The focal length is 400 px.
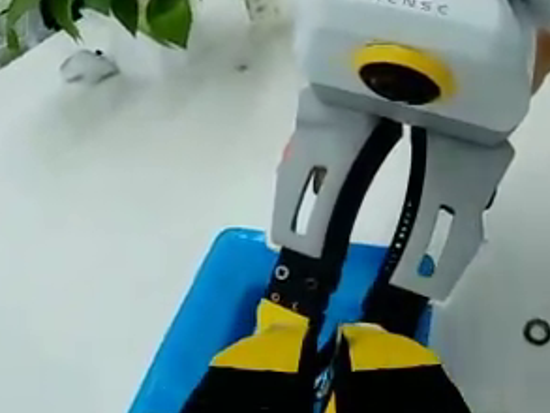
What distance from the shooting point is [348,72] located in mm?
110

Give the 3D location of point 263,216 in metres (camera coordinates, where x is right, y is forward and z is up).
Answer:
(-0.009, 0.313, -0.008)

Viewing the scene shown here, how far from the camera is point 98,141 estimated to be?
1.437 feet

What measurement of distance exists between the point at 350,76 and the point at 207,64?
1.595 ft

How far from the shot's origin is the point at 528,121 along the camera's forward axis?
0.346 meters

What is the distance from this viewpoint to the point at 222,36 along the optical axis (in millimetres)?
636

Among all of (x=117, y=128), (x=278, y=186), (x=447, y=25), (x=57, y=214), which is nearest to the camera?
(x=447, y=25)

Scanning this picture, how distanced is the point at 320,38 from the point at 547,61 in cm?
12.2

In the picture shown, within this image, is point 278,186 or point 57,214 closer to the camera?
point 278,186

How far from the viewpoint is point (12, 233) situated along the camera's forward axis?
33.6cm

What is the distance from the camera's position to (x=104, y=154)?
0.414 m

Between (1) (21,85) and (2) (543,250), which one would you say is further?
(1) (21,85)

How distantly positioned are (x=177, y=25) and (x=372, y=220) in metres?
0.319

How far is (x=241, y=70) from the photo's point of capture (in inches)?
20.47

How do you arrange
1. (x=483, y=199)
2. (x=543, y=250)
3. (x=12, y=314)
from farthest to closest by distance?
(x=12, y=314)
(x=543, y=250)
(x=483, y=199)

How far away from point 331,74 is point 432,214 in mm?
63

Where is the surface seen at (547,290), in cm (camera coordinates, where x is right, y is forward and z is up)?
(17.8, 21.6, -6.3)

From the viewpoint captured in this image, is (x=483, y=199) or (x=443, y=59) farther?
(x=483, y=199)

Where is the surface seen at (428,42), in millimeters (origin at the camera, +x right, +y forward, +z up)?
(36, 82, 38)

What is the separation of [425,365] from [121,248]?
274 millimetres

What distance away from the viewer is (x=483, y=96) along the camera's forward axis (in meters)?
0.095

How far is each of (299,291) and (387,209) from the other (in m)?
0.169

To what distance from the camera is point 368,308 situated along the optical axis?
0.142m
